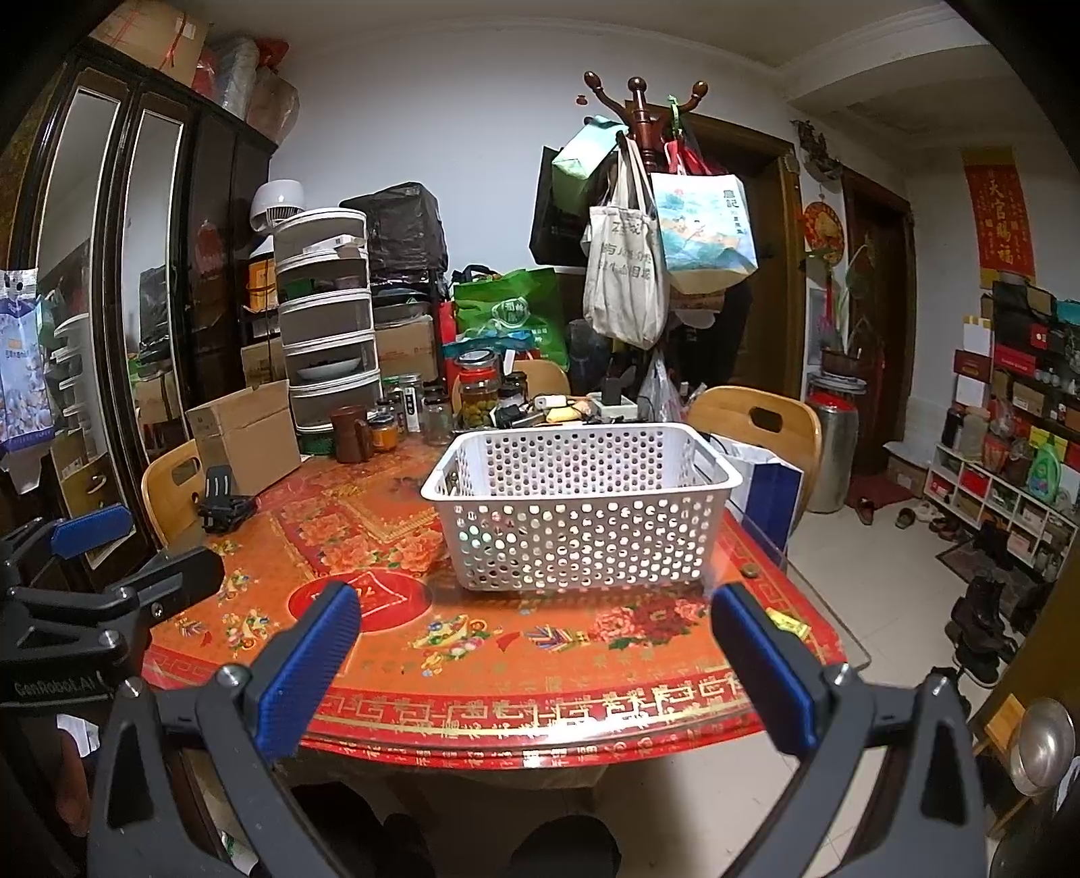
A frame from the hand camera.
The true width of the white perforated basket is 274 mm.
